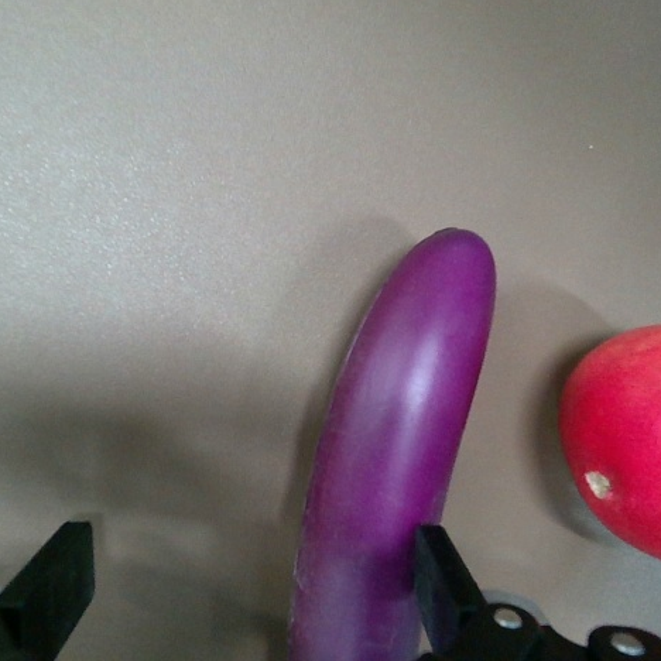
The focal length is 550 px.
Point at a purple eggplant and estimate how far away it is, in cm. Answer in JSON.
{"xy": [387, 449], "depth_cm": 14.4}
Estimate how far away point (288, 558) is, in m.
0.17
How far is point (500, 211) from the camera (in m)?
0.20
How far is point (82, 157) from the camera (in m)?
0.15
